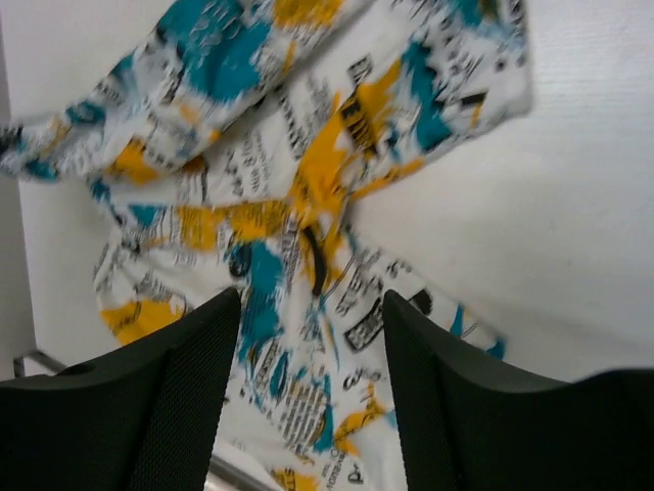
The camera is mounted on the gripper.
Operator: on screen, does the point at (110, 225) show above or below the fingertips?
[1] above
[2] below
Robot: 1
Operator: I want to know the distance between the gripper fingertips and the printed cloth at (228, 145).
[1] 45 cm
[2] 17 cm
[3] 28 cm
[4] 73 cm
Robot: 3
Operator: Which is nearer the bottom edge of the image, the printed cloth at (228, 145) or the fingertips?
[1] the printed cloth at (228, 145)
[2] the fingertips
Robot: 2
